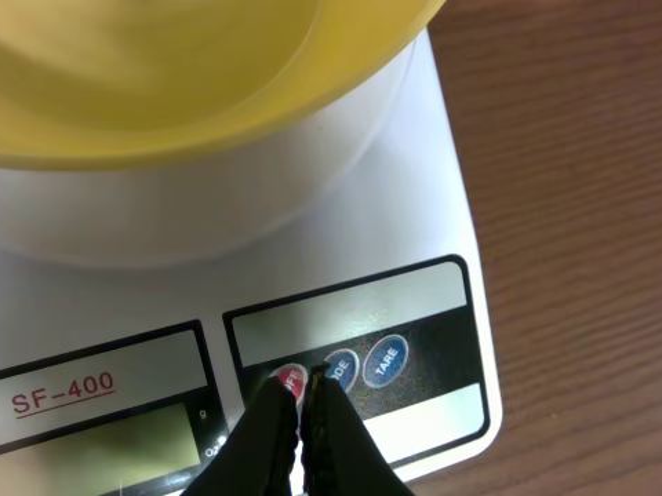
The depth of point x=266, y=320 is 4in.
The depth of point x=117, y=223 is 4in.
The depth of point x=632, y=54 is 7in.
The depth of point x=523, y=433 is 6in.
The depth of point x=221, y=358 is 4in.
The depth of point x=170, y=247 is 4in.
